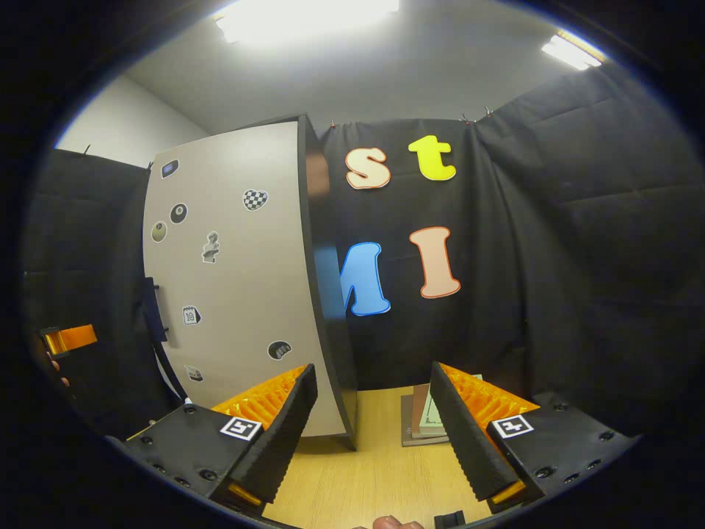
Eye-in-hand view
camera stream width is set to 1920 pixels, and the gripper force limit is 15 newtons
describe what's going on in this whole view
a gripper with two black and orange fingers is pointed at an open light grey door or panel with small stickers on it. behind it, colourful cut-out letters hang on black fabric, and a few flat book-like items lie below. bright ceiling lights shine overhead.

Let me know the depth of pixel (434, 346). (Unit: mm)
822 mm

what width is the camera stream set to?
the camera stream width is set to 1920 pixels.

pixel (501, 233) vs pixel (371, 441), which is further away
pixel (501, 233)

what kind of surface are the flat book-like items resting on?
they're on a light wood-look surface.

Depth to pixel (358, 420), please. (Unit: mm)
590 mm

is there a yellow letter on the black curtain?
yes, there is

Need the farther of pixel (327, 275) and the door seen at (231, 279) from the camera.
pixel (327, 275)

